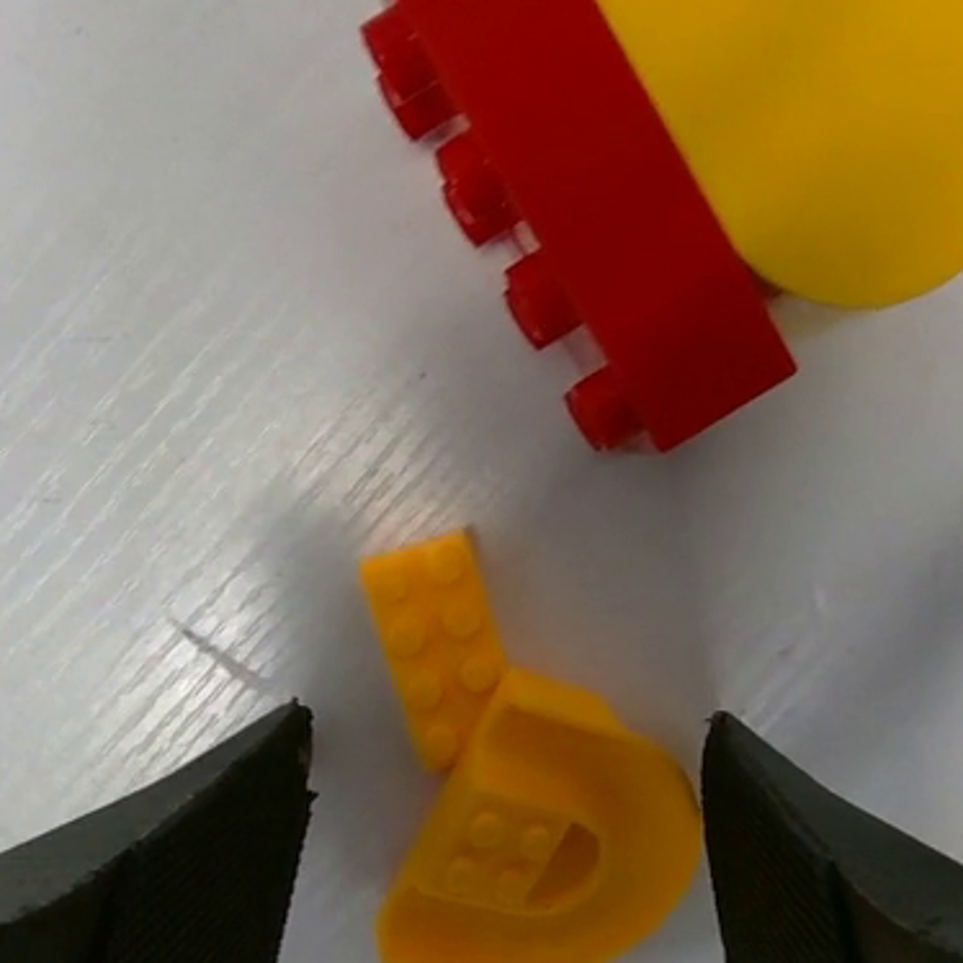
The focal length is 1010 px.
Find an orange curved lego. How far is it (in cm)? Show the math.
Location: (554, 853)
Edge pixels: (436, 802), (666, 917)
Apparent span = √((666 − 436)² + (917 − 802)²) = 257 px
Physical span ≈ 4.0 cm
Depth = focal length × physical span / apparent span = 1010 × 4.0 / 257 = 15.7 cm
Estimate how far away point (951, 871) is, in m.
0.09
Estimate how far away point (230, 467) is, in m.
0.15
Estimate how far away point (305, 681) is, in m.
0.15
